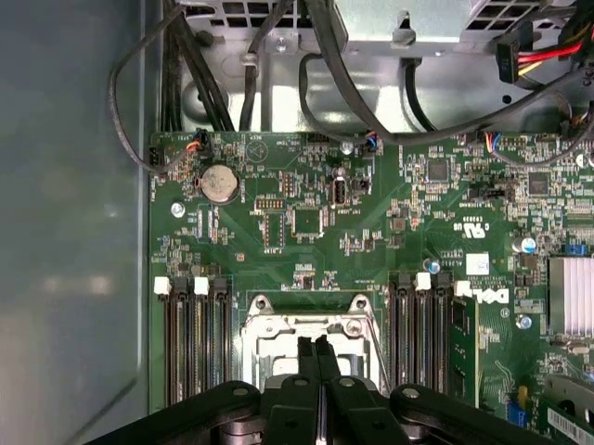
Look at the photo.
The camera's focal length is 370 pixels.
camera to the spot at pixel (135,115) distance pls
Report lengths in centimeters. Use a full sentence. The spot at pixel (135,115) appears at a camera distance of 19.2 cm.
Report the depth value at the socket near (269,327). Report lengths in centimeters. Use a full sentence. From where the picture was taken, the socket near (269,327) is about 20.1 cm away.
Checking: how far is the spot at pixel (553,143) from my camera right now (centimeters)? Use a full sentence. From the lens, the spot at pixel (553,143) is about 21.1 cm away.
What is the distance between the camera and the spot at pixel (216,336) (centimeters)? Use a full sentence. Measured from the camera, the spot at pixel (216,336) is 20.5 cm away.
